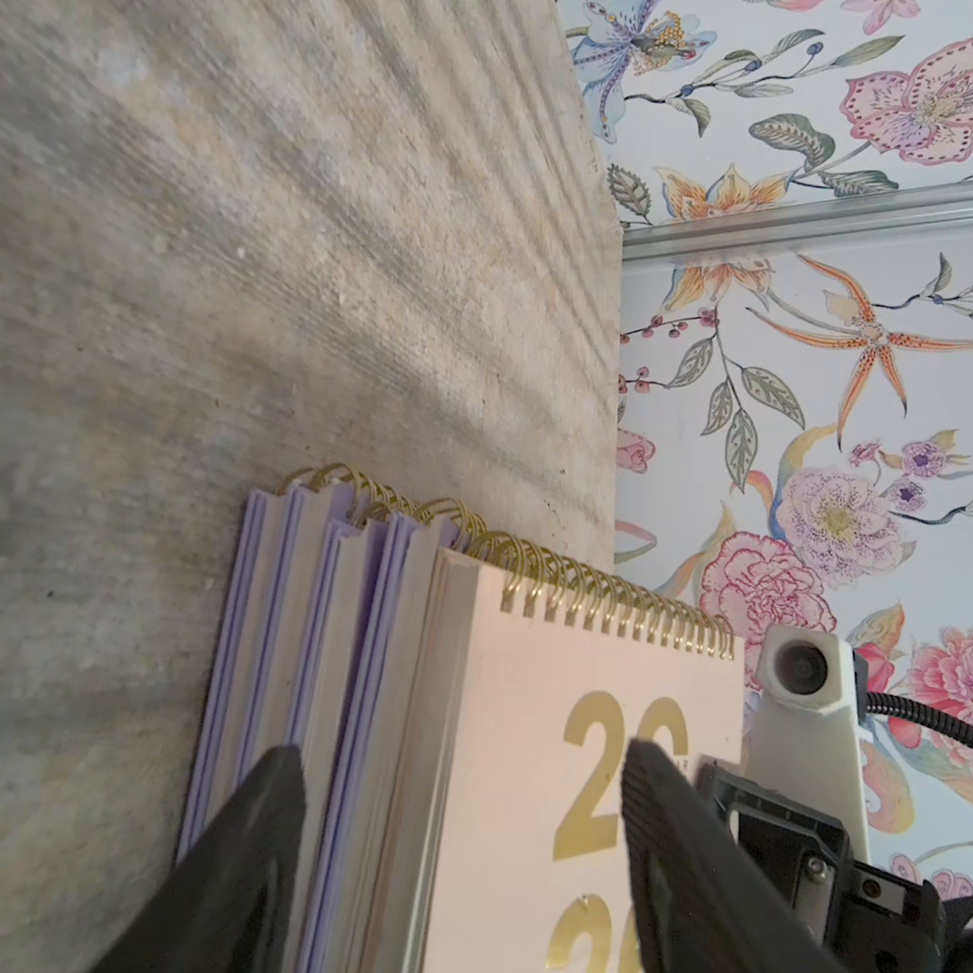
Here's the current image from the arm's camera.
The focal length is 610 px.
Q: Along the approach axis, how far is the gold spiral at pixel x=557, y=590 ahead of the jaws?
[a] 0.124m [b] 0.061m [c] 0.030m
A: [b]
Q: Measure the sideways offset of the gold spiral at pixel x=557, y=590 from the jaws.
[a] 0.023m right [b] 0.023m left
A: [a]
